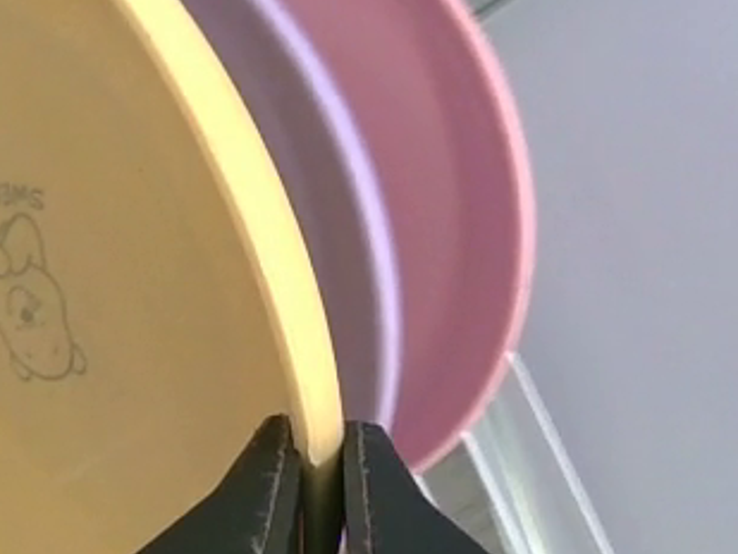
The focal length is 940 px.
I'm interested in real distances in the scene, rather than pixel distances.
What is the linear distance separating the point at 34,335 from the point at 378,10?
0.468 ft

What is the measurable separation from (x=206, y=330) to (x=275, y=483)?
44 mm

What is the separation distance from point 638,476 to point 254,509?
489mm

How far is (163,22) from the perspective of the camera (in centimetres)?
12.0

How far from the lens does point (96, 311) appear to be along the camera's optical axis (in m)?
0.165

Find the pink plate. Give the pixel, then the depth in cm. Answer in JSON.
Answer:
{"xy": [457, 158], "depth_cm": 26.6}

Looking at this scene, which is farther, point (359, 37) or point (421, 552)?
point (359, 37)

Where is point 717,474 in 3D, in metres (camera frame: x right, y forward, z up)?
(0.193, 0.518, -0.109)

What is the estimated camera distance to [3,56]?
0.511 ft

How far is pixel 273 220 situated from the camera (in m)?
0.122

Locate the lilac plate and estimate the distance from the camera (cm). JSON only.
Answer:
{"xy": [333, 182], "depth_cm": 20.2}

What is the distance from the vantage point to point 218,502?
102mm

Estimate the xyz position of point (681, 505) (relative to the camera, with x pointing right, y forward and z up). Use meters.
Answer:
(0.179, 0.534, -0.131)

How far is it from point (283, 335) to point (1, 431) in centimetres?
10.3

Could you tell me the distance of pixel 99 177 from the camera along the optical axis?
0.153 m

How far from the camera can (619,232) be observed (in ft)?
1.754

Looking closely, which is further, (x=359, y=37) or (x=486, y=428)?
(x=486, y=428)

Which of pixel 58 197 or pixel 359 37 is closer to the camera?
pixel 58 197

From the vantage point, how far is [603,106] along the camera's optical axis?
528 mm
